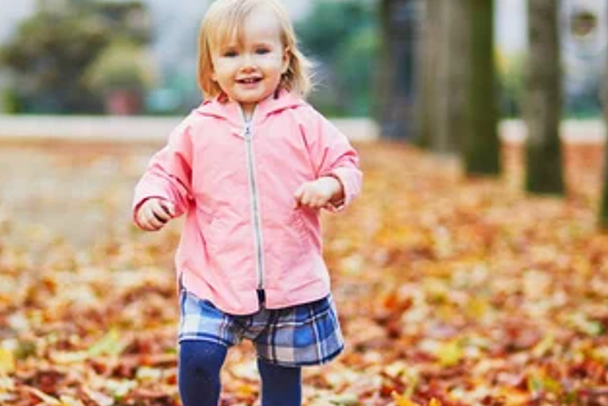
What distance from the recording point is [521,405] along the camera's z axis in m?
6.01

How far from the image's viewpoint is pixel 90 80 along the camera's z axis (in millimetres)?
44485

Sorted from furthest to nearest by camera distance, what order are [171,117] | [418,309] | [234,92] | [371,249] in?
[171,117], [371,249], [418,309], [234,92]

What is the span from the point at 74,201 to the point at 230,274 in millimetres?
11738

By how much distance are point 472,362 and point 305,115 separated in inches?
114

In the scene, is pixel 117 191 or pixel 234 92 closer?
pixel 234 92

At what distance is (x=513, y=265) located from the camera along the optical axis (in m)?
10.9

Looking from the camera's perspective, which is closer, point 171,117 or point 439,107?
point 439,107

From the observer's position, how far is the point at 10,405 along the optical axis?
227 inches

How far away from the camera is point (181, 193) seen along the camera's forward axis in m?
4.45

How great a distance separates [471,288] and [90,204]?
6.68 meters

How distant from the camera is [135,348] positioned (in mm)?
7086

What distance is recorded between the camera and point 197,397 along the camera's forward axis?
4487 mm

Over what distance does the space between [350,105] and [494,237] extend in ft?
108

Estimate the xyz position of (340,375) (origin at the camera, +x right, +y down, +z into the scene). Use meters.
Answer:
(0.16, 0.76, 6.61)

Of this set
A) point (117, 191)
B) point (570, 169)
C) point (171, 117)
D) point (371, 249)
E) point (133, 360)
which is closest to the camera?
point (133, 360)

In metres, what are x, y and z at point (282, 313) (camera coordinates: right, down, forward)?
(-0.06, 0.33, 4.44)

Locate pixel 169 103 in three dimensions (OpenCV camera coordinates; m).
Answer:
(-4.12, -3.04, 46.34)

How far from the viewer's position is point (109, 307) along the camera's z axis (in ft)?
27.5

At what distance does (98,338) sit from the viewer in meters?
7.35

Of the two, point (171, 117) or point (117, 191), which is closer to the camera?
point (117, 191)

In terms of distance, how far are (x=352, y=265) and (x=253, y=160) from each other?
643cm

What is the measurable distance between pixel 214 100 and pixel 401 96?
101ft
